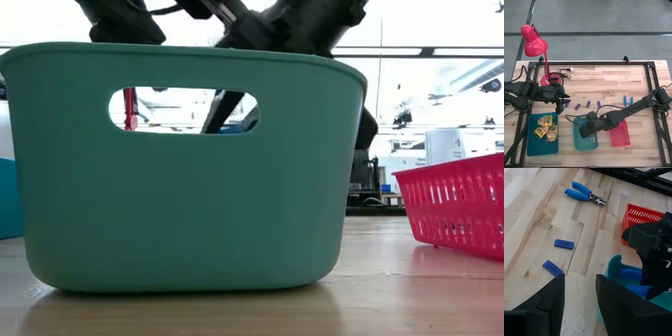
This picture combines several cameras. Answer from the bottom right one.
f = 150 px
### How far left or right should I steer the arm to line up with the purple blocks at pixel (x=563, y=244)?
left 2.0 cm

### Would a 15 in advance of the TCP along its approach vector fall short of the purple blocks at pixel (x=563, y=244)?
no

